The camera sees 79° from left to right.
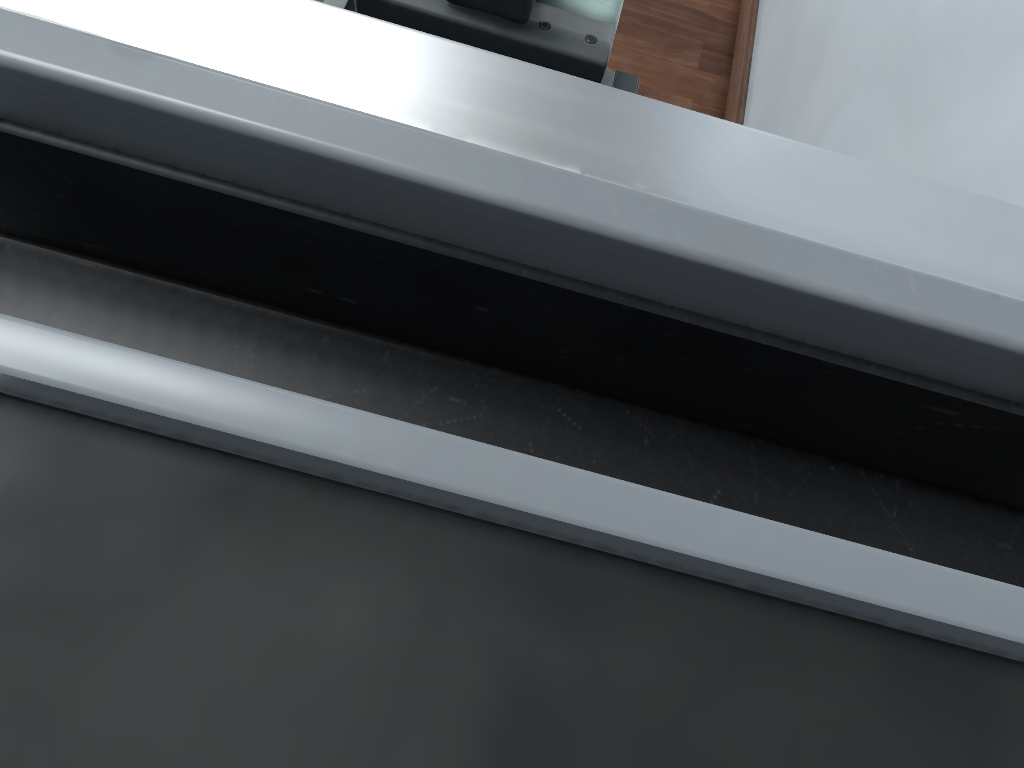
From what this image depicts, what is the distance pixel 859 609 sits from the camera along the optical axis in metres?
0.096

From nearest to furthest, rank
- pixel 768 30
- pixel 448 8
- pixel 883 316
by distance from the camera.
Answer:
pixel 883 316, pixel 448 8, pixel 768 30

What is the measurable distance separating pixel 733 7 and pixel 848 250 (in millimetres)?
1724

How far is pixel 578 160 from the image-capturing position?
0.161 m

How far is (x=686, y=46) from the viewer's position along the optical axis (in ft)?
4.875

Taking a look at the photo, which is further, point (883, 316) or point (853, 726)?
point (883, 316)

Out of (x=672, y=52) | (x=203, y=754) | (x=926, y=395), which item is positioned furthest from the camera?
(x=672, y=52)

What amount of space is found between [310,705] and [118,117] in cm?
14.9

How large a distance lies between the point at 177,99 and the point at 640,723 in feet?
0.535

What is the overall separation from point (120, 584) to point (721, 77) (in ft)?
5.456

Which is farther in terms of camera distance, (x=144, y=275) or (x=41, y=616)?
(x=144, y=275)

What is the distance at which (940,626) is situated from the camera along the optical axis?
0.304 ft

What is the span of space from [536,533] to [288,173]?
117 millimetres

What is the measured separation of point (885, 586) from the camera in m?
0.089

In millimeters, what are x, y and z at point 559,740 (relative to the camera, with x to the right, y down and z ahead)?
(7, 49, 86)

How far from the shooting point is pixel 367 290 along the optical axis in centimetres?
20.2

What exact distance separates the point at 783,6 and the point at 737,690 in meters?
1.515

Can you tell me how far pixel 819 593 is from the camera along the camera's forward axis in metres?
0.091

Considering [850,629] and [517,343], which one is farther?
[517,343]

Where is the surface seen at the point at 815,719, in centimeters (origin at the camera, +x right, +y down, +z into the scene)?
(4.4, 4.9, 9.1)

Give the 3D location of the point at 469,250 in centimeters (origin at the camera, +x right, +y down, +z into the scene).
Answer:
(-1.2, -3.7, 17.1)

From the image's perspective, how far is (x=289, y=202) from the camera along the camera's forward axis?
169 millimetres

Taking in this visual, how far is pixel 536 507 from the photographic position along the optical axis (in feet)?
0.284
